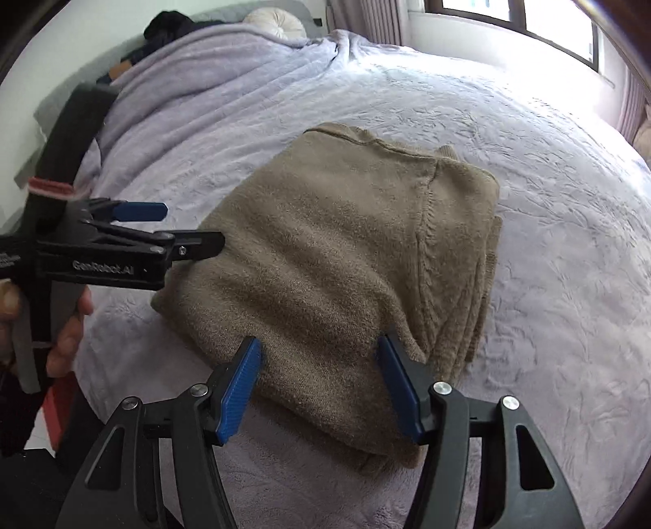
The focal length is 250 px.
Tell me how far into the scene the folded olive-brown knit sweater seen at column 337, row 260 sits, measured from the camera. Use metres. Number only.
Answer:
0.136
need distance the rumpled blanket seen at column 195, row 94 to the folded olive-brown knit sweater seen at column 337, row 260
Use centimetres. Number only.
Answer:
75.2
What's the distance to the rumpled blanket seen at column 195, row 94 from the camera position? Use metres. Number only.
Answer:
0.520
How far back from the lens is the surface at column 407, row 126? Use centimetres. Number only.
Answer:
30.2
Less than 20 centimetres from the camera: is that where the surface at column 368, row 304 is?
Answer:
yes
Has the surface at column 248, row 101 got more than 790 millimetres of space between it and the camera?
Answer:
no
